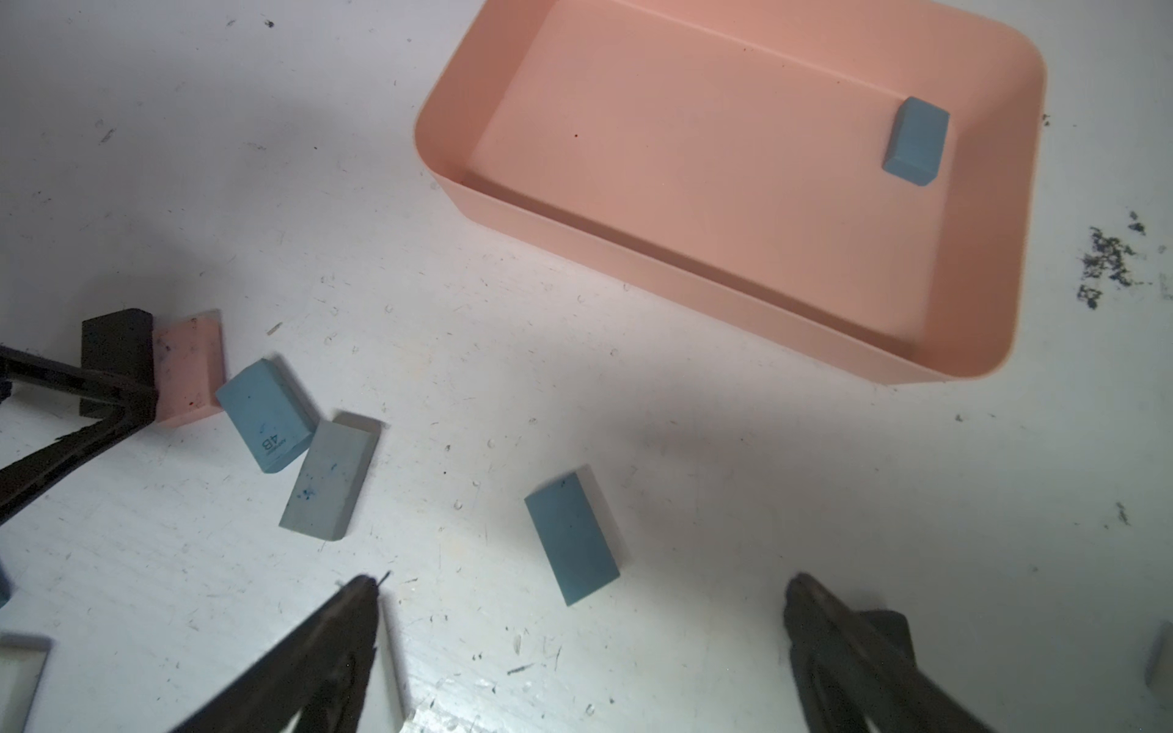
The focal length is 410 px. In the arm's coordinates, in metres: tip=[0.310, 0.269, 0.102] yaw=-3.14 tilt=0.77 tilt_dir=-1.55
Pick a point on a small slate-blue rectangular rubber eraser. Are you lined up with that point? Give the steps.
Small slate-blue rectangular rubber eraser: at (572, 538)
Going straight down, the gripper lands at: (588, 555)
Gap right in the image ≈ -0.007 m
Gap up in the image ≈ 0.006 m
Image right, in the arm's axes = (cos(yaw), sin(yaw)) = (cos(-3.14), sin(-3.14)) = (-1.000, -0.002)
Image up, in the arm's axes = (-sin(yaw), cos(yaw)) = (0.002, -1.000)
Move = gap right * image right + gap up * image up = -0.007 * (-1.000, -0.002) + 0.006 * (0.002, -1.000) = (0.007, -0.006) m
New position = tip + move = (0.310, 0.269) + (0.007, -0.006) = (0.317, 0.263) m
Length of the move = sqrt(0.007^2 + (-0.006)^2) = 0.009 m
Lined up (within 0.02 m)? 0.009 < 0.02, so yes
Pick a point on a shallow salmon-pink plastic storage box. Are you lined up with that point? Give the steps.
Shallow salmon-pink plastic storage box: at (666, 138)
Going straight down, the gripper lands at: (588, 555)
Gap right in the image ≈ 0.042 m
Gap up in the image ≈ 0.204 m
Image right, in the arm's axes = (cos(yaw), sin(yaw)) = (cos(-3.14), sin(-3.14)) = (-1.000, -0.002)
Image up, in the arm's axes = (-sin(yaw), cos(yaw)) = (0.002, -1.000)
Move = gap right * image right + gap up * image up = 0.042 * (-1.000, -0.002) + 0.204 * (0.002, -1.000) = (-0.042, -0.204) m
New position = tip + move = (0.310, 0.269) + (-0.042, -0.204) = (0.268, 0.065) m
Length of the move = sqrt((-0.042)^2 + (-0.204)^2) = 0.208 m
Lined up (within 0.02 m)? 0.208 >= 0.02, so no
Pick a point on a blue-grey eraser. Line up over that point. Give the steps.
Blue-grey eraser: at (332, 477)
Going straight down, the gripper lands at: (588, 555)
Gap right in the image ≈ -0.111 m
Gap up in the image ≈ 0.028 m
Image right, in the arm's axes = (cos(yaw), sin(yaw)) = (cos(-3.14), sin(-3.14)) = (-1.000, -0.002)
Image up, in the arm's axes = (-sin(yaw), cos(yaw)) = (0.002, -1.000)
Move = gap right * image right + gap up * image up = -0.111 * (-1.000, -0.002) + 0.028 * (0.002, -1.000) = (0.111, -0.028) m
New position = tip + move = (0.310, 0.269) + (0.111, -0.028) = (0.421, 0.241) m
Length of the move = sqrt(0.111^2 + (-0.028)^2) = 0.114 m
Lined up already (within 0.02 m)? 0.114 >= 0.02, so no
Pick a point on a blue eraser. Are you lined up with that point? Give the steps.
Blue eraser: at (258, 401)
Going straight down, the gripper lands at: (588, 555)
Gap right in the image ≈ -0.150 m
Gap up in the image ≈ 0.059 m
Image right, in the arm's axes = (cos(yaw), sin(yaw)) = (cos(-3.14), sin(-3.14)) = (-1.000, -0.002)
Image up, in the arm's axes = (-sin(yaw), cos(yaw)) = (0.002, -1.000)
Move = gap right * image right + gap up * image up = -0.150 * (-1.000, -0.002) + 0.059 * (0.002, -1.000) = (0.150, -0.059) m
New position = tip + move = (0.310, 0.269) + (0.150, -0.059) = (0.460, 0.210) m
Length of the move = sqrt(0.150^2 + (-0.059)^2) = 0.161 m
Lined up (within 0.02 m)? 0.161 >= 0.02, so no
